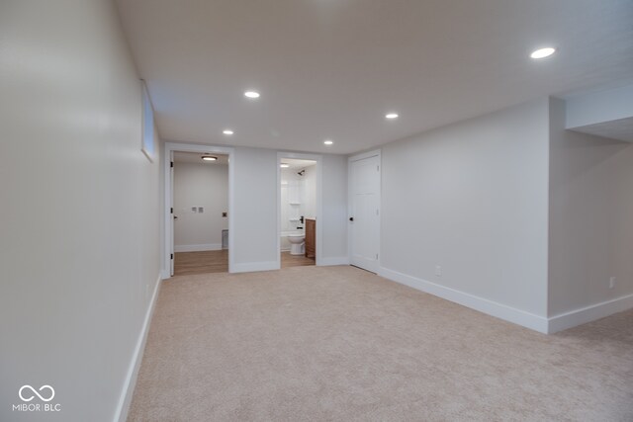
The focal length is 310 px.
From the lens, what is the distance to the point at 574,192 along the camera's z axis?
10.5 ft

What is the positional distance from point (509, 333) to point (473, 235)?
3.84 feet

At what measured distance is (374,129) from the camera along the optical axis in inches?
173

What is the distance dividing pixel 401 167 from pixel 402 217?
0.82m

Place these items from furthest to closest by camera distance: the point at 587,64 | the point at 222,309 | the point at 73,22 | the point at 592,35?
1. the point at 222,309
2. the point at 587,64
3. the point at 592,35
4. the point at 73,22

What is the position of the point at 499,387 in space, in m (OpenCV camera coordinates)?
(1.26, 1.22, 2.12)

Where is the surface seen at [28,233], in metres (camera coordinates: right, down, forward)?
(-0.71, 0.06, 0.75)

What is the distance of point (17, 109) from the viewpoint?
697mm

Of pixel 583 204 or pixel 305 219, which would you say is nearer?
pixel 583 204

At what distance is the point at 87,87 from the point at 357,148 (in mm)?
4952

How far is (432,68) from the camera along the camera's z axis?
8.02 feet

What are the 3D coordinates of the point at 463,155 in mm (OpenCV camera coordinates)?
(1869, -705, 3916)

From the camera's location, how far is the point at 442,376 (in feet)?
7.41

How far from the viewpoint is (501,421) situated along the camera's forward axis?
1792 millimetres

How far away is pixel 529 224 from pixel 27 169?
3778mm

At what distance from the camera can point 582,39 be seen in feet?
6.55

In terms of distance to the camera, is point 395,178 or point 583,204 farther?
point 395,178

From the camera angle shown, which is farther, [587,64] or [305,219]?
[305,219]

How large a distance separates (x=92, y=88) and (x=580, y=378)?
11.5 feet

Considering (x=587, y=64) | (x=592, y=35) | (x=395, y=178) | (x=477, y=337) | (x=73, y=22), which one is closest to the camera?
(x=73, y=22)

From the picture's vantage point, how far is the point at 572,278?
10.6ft

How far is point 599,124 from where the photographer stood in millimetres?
2916

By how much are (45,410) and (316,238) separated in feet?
18.3
